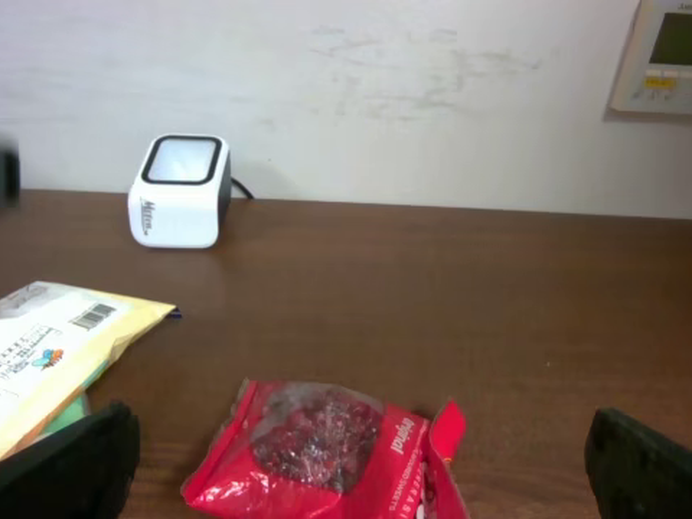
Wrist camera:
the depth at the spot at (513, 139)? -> 58cm
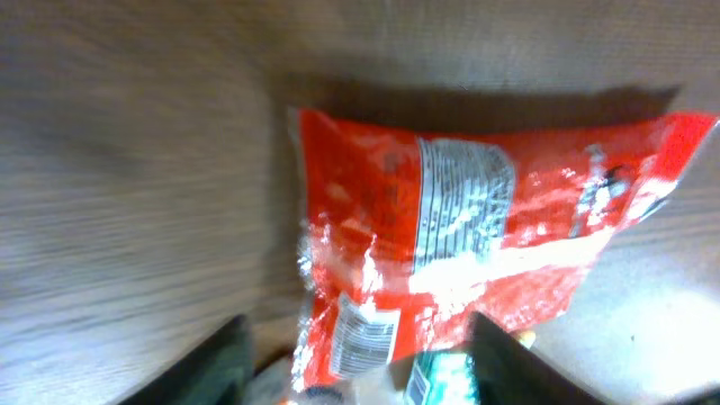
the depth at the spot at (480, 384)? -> 8cm
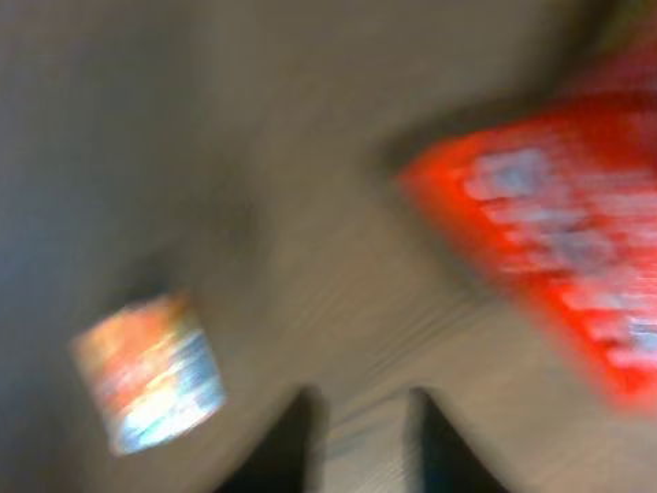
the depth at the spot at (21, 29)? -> 29cm
